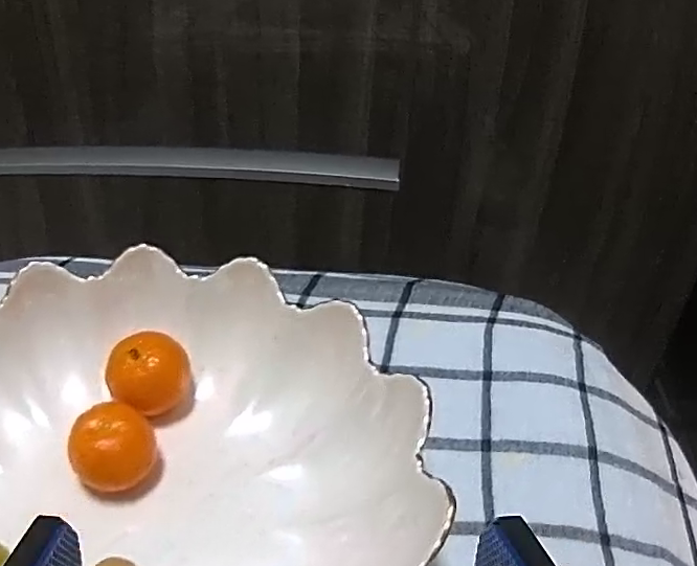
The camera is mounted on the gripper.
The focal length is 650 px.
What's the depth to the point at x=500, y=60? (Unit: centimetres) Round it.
64
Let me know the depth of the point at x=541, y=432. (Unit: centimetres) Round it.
34
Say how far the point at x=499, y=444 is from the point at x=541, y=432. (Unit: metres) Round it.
0.03
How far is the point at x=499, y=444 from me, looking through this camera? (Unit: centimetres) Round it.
34
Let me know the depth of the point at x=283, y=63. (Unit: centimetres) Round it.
65
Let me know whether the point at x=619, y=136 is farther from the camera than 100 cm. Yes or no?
no
